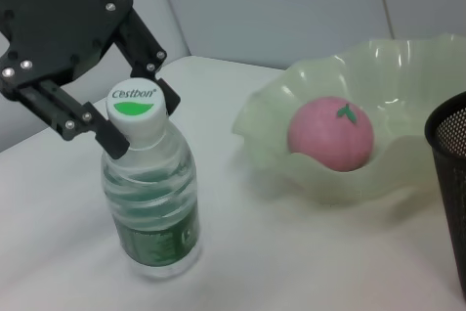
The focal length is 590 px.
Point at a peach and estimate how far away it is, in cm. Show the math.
Position in the image: (330, 134)
Endpoints: (294, 115), (373, 150)
Apparent span = √((373 - 294)² + (150 - 115)²) = 86 px
Actual span ≈ 6.6 cm
Depth = focal length · actual span / apparent span = 590 · 6.6 / 86 = 45.3 cm
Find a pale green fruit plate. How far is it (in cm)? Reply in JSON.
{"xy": [377, 56], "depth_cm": 55.0}
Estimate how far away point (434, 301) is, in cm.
33.4
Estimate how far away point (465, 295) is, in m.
0.324
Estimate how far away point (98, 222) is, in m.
0.544
